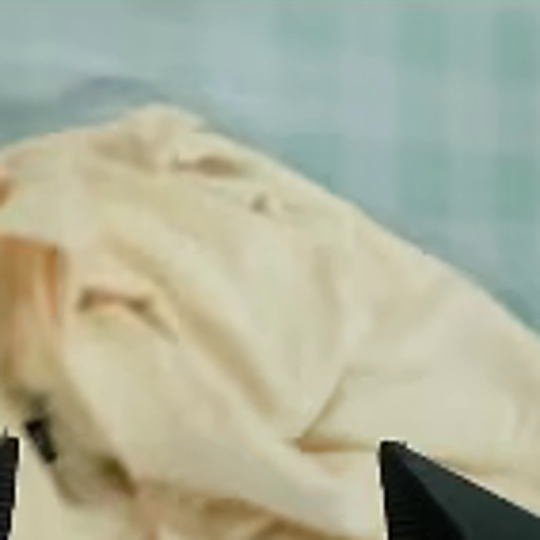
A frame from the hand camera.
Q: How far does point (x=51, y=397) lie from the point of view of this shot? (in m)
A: Maybe 0.324 m.
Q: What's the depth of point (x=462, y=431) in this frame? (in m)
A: I'd say 0.484 m.
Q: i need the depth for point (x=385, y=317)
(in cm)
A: 44.6 cm or so.
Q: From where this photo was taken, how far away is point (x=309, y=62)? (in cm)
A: About 41.9 cm.
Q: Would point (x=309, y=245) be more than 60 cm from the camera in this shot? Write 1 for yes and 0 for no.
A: 0
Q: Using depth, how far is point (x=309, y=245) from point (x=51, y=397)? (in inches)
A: approx 5.6 in
